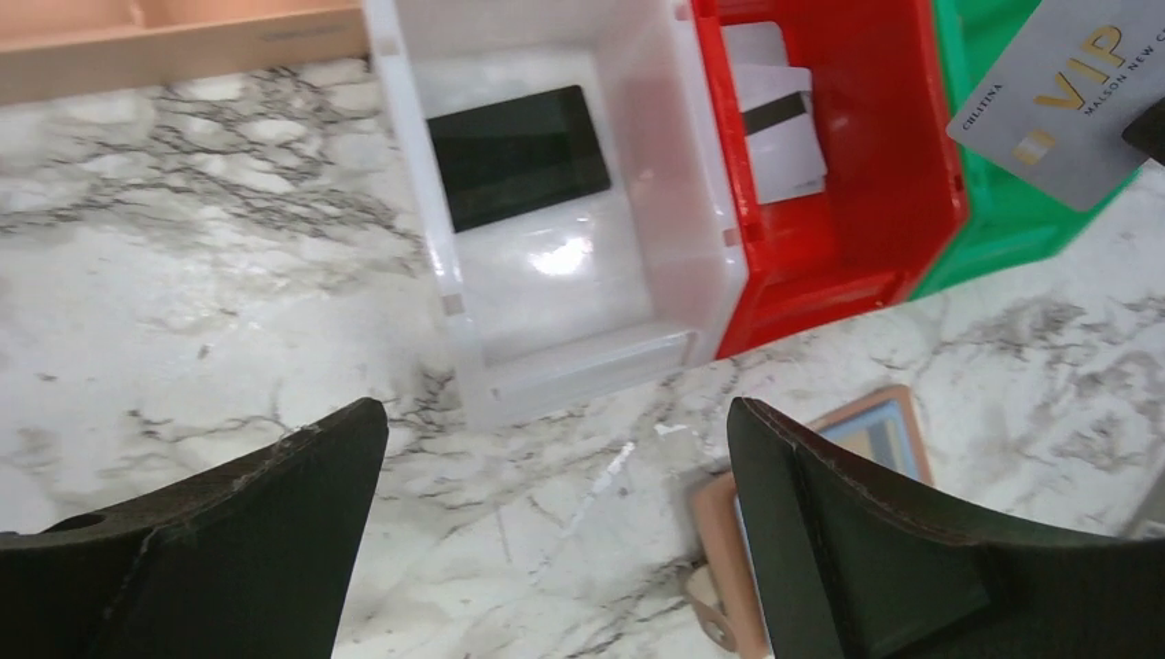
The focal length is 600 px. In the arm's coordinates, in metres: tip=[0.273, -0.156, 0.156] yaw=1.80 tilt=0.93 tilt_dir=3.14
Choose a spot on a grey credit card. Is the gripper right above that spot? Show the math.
Grey credit card: at (1072, 83)
Where the gripper would land: (497, 387)
Offset right in the picture ≈ 0.160 m
Offset up in the picture ≈ 0.097 m
Picture right, in the arm's axes = (cos(yaw), sin(yaw)) = (cos(1.80), sin(1.80)) = (-0.227, 0.974)
Picture up, in the arm's axes = (-sin(yaw), cos(yaw)) = (-0.974, -0.227)
Move = offset right × picture right + offset up × picture up = 0.160 × (-0.227, 0.974) + 0.097 × (-0.974, -0.227) = (-0.131, 0.134) m
New position = tip + move = (0.273, -0.156) + (-0.131, 0.134) = (0.142, -0.022) m
Length of the move = √((-0.131)² + 0.134²) = 0.187 m
Lined up (within 0.02 m)? 0.187 ≥ 0.02, so no
